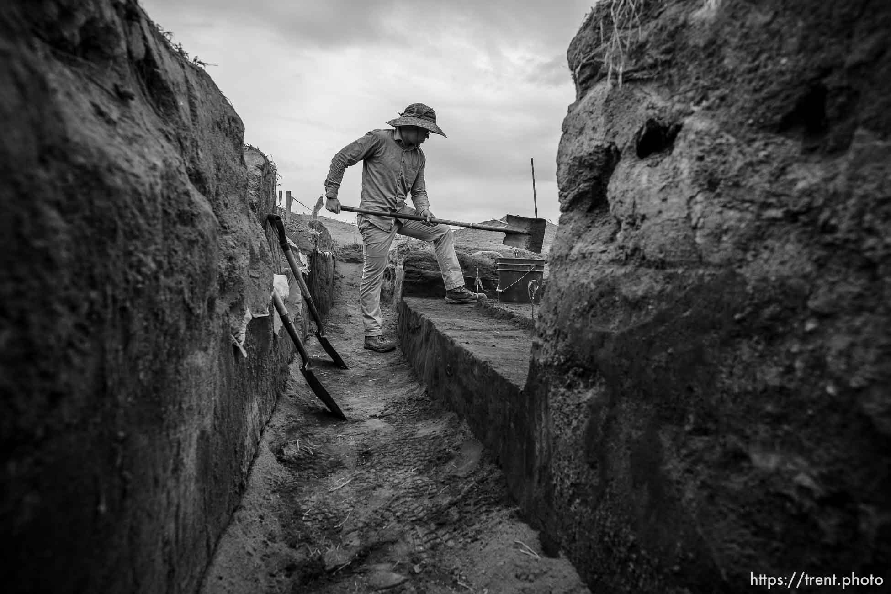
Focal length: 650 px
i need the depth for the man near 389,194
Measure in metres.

The z-distance from the camera to the man near 389,194 is 4.44 metres.

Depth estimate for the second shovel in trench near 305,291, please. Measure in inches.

The second shovel in trench near 305,291 appears at a camera distance of 145 inches.

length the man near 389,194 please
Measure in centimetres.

The real-world length of the man near 389,194 comes to approximately 154 centimetres.

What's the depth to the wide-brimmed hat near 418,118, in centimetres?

From the viewpoint of this photo, the wide-brimmed hat near 418,118 is 435 centimetres away.

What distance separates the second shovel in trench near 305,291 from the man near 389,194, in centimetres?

The straight-line distance between the second shovel in trench near 305,291 and the man near 389,194 is 109 centimetres.

